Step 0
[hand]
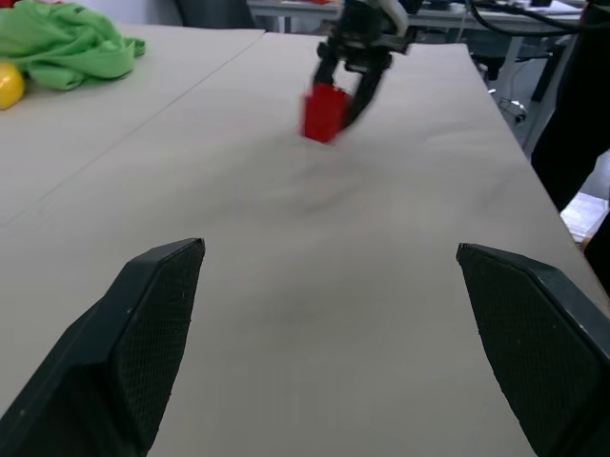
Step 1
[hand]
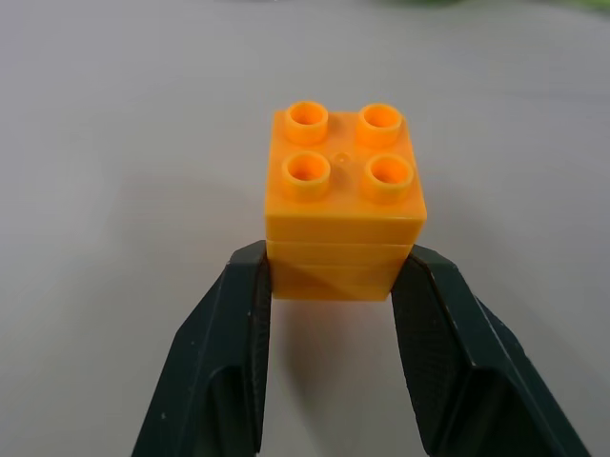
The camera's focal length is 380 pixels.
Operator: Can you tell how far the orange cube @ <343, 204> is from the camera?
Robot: 7.6 centimetres
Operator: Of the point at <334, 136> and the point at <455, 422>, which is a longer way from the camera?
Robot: the point at <334, 136>
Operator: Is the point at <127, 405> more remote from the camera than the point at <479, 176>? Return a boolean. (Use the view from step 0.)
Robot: false
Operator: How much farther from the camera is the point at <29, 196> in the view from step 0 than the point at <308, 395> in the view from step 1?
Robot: 20.9 centimetres
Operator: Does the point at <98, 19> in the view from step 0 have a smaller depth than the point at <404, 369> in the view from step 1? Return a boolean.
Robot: false
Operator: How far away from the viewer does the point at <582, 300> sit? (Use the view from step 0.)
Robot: 6.6 centimetres
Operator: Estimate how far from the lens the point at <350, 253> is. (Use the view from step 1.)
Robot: 8.4 centimetres
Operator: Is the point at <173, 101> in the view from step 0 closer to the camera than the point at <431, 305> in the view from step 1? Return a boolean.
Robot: false
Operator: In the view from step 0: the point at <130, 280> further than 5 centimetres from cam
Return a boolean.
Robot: true
